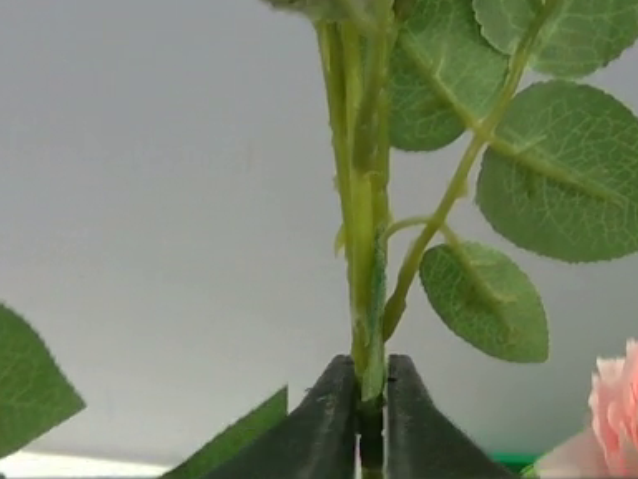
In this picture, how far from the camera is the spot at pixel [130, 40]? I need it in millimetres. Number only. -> 503
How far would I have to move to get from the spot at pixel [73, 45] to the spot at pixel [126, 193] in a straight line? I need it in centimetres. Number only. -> 11.5
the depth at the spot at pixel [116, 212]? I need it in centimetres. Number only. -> 55.9
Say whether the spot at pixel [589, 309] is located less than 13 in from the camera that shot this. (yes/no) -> no
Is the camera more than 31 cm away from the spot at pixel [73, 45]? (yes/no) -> yes
